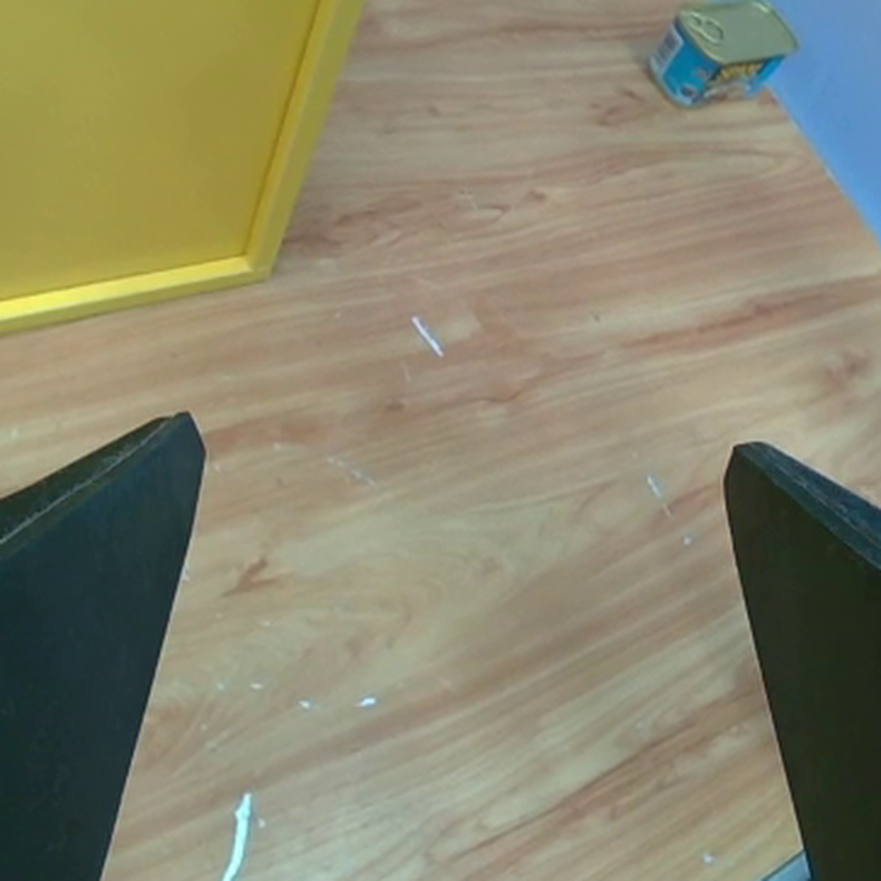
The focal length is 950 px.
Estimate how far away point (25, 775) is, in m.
0.093
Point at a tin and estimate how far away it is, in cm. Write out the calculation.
Location: (719, 52)
Opposite edges: (713, 3), (731, 96)
Size in pixels = √((731 - 713)² + (96 - 3)²) = 95 px
Physical size ≈ 6.7 cm
Depth = focal length × physical size / size in pixels = 950 × 6.7 / 95 = 67.0 cm
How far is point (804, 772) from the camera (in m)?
0.114
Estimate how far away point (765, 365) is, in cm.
57.8
